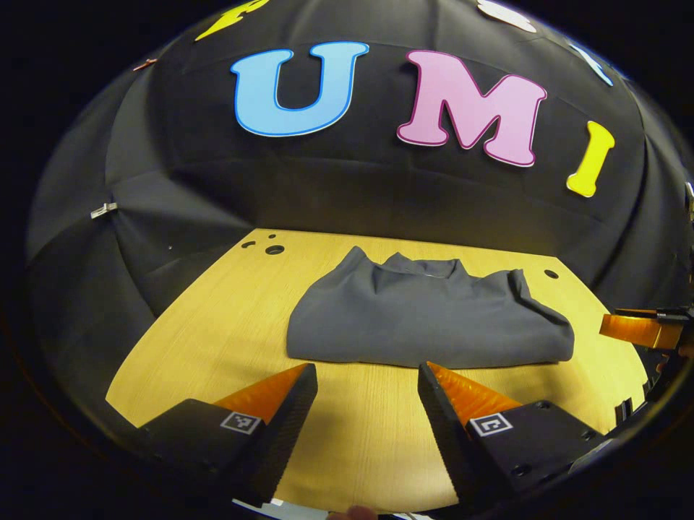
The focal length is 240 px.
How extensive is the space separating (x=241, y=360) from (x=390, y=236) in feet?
1.685

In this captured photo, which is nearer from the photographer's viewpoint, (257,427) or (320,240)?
(257,427)

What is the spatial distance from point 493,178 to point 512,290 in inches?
11.65

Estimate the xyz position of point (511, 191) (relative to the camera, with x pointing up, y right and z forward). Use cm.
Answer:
(19.4, 39.3, 43.6)

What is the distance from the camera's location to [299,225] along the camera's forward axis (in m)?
0.638

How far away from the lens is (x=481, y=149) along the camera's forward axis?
15.20 inches

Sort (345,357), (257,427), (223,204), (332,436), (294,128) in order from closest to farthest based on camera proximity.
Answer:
1. (257,427)
2. (332,436)
3. (345,357)
4. (294,128)
5. (223,204)

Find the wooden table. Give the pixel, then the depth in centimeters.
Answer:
[211,340], 33.3 centimeters

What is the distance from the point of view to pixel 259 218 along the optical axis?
0.632 metres

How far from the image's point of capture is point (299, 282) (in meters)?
0.492

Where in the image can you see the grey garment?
(429, 318)

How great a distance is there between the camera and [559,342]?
0.817 feet

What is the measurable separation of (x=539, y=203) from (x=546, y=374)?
18.83 inches

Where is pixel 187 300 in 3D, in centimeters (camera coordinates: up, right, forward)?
(-9.7, -35.8, 42.0)

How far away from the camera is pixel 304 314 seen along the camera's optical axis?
1.257 ft

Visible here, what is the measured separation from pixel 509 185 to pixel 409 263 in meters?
0.337

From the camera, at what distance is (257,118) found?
380mm

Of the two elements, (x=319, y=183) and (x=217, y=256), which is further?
(x=217, y=256)

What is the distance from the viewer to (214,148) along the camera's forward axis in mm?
435
